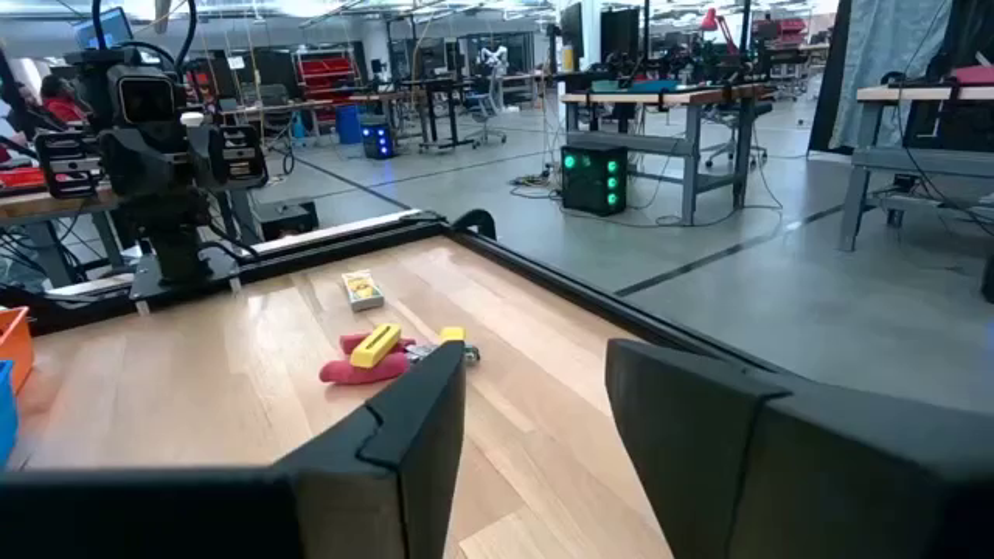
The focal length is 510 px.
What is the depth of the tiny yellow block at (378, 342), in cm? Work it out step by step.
Physical size ~ 5.3 cm
Edges: (355, 366), (396, 325)
Size in pixels = sqrt((396 - 355)**2 + (366 - 325)**2) = 58 px
Distance from the camera = focal length * physical size / size in pixels = 510 * 5.3 / 58 = 46.6 cm
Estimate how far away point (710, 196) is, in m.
3.79
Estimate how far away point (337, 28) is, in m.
4.91
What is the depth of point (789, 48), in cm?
419.9
